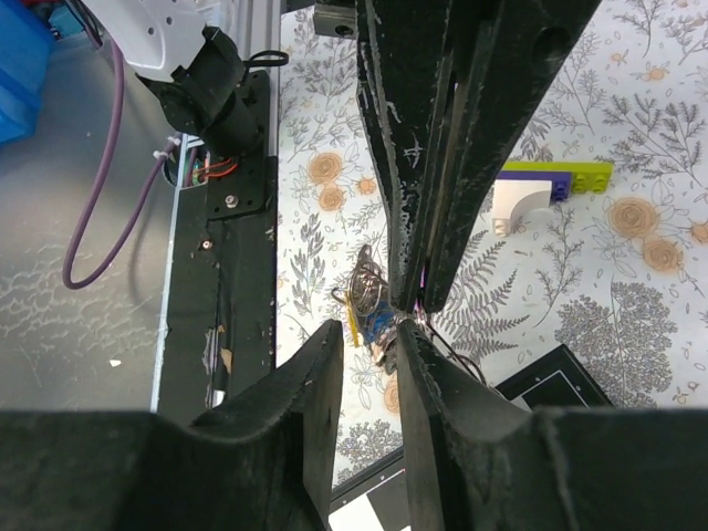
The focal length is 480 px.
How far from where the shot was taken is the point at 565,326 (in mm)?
389

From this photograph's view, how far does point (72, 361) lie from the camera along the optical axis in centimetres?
52.0

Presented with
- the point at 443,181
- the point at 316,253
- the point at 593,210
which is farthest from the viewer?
the point at 316,253

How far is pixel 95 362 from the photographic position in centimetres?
51.1

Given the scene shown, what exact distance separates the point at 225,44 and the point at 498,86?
0.41m

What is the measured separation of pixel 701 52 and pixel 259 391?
1.798 feet

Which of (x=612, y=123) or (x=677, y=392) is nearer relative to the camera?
(x=677, y=392)

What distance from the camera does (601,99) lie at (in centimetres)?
45.6

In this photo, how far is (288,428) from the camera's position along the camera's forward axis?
6.9 cm

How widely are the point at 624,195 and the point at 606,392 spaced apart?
175mm

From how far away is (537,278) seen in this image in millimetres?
410

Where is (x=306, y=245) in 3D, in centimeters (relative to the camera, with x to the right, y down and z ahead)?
(-4.8, -2.1, 49.1)

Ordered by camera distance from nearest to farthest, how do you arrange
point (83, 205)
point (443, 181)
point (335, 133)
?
point (443, 181), point (335, 133), point (83, 205)

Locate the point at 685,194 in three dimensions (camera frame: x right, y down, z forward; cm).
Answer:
(28.6, -6.2, 39.9)

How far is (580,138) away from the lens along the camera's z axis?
447 mm

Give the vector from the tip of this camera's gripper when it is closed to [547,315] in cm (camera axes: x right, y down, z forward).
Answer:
(15.8, 2.2, 24.7)

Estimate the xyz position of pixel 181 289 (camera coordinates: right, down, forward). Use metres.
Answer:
(-0.182, 0.025, 0.512)

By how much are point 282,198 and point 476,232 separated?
0.21m

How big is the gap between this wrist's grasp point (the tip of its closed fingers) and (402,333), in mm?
21

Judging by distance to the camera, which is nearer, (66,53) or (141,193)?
(141,193)

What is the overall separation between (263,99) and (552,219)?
363 mm

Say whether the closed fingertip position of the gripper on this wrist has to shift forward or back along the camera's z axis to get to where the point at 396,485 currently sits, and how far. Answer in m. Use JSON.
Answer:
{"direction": "forward", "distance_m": 0.214}

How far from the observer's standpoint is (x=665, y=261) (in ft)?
1.26

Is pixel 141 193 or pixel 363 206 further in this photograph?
pixel 141 193

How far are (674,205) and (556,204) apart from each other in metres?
0.10

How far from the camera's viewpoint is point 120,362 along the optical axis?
502 mm

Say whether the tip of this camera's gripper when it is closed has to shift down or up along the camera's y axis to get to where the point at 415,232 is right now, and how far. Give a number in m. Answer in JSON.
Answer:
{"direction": "up", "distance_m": 0.029}
